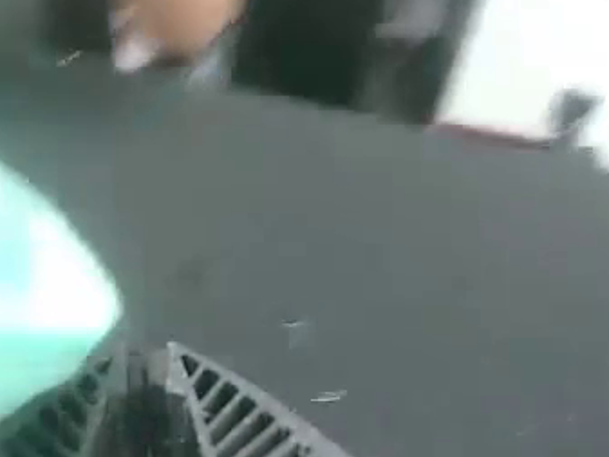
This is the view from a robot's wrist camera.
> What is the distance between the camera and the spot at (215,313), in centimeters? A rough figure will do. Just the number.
31
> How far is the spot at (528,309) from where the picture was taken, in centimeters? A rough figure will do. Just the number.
33
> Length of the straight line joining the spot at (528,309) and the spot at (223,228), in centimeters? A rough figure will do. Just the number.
13
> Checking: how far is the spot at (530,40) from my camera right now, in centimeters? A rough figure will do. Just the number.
163
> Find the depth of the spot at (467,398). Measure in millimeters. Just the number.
291
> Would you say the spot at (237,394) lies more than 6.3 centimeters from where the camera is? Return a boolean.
True
